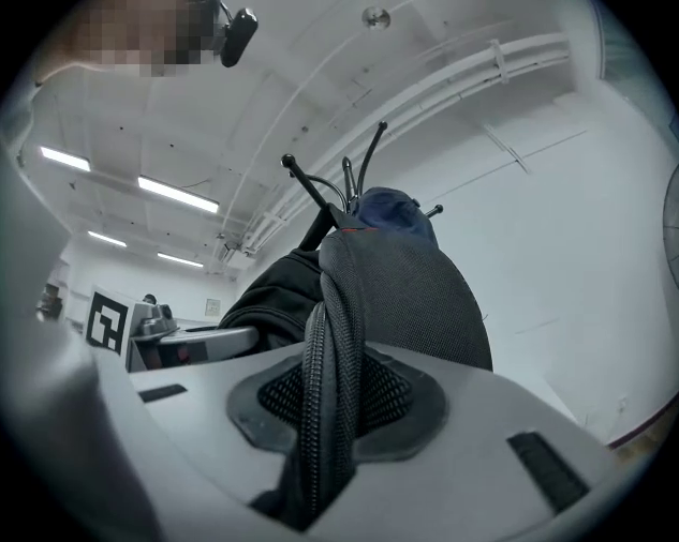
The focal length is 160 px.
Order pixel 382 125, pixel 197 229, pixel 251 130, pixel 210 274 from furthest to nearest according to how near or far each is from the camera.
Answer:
1. pixel 210 274
2. pixel 197 229
3. pixel 251 130
4. pixel 382 125

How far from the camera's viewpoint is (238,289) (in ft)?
15.277

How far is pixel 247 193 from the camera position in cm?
253.6

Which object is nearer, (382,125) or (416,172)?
(382,125)

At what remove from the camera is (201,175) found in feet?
6.525

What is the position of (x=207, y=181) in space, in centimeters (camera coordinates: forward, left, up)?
(212.5, 229.7, 154.2)

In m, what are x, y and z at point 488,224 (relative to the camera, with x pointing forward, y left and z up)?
(0.837, -1.006, 0.309)

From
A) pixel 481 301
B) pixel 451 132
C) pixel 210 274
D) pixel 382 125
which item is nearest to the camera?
pixel 382 125

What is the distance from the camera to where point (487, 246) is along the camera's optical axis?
2.731ft

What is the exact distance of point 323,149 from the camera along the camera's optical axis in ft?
6.730

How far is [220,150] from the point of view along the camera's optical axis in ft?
5.681

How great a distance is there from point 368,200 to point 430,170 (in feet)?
4.818

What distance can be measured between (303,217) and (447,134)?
2.226m

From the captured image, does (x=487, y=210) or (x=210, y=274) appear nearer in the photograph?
(x=487, y=210)

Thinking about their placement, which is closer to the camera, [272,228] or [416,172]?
[416,172]

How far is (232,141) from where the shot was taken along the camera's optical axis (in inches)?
65.99

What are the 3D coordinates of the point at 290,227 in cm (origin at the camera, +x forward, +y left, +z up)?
(279.9, 89.2, 78.3)

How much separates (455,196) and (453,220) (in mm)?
208

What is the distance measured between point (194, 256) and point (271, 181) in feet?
11.761

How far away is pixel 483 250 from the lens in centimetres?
85.1

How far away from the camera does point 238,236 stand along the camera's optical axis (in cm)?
320.8

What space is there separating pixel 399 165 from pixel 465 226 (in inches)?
37.81

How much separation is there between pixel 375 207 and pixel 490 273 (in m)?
1.065
